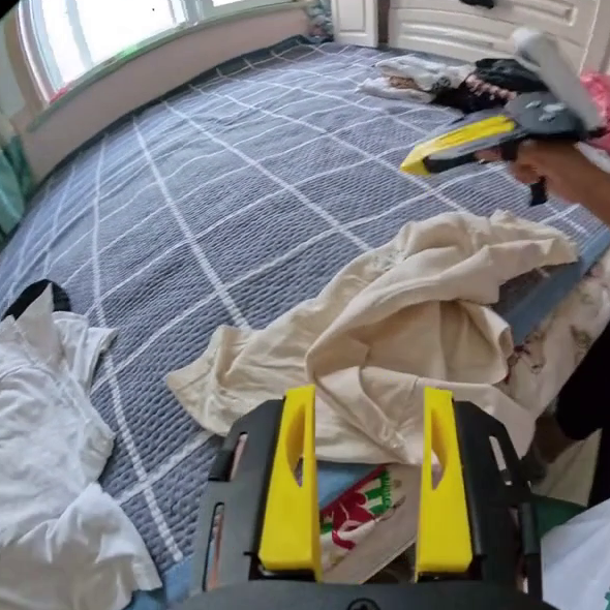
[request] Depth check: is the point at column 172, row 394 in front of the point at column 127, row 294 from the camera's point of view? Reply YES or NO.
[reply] YES.
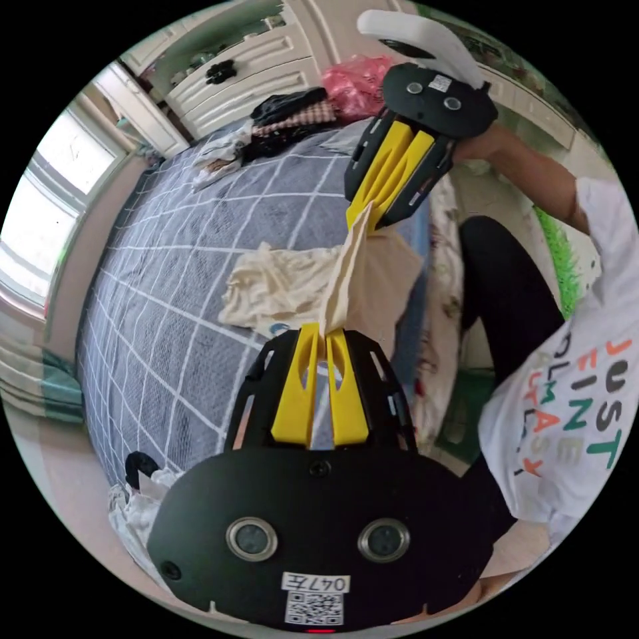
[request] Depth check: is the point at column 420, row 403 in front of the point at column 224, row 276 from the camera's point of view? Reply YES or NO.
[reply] YES.
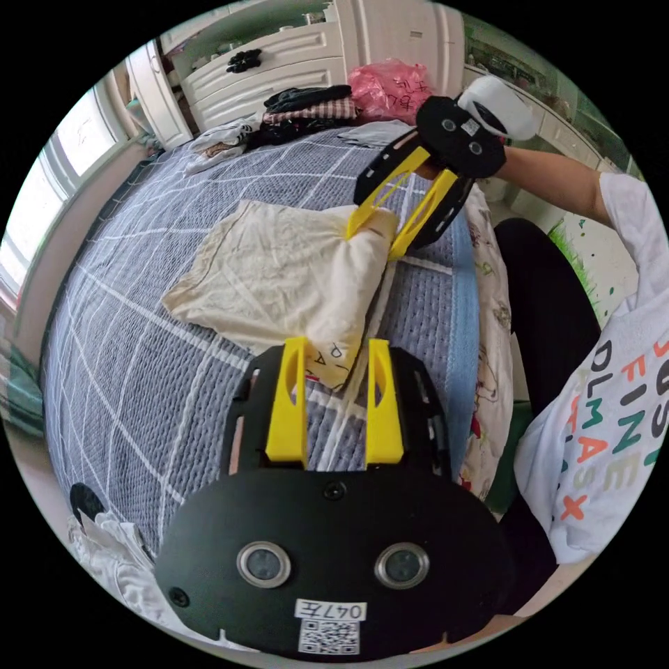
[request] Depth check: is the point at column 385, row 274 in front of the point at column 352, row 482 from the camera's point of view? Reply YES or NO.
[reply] NO.
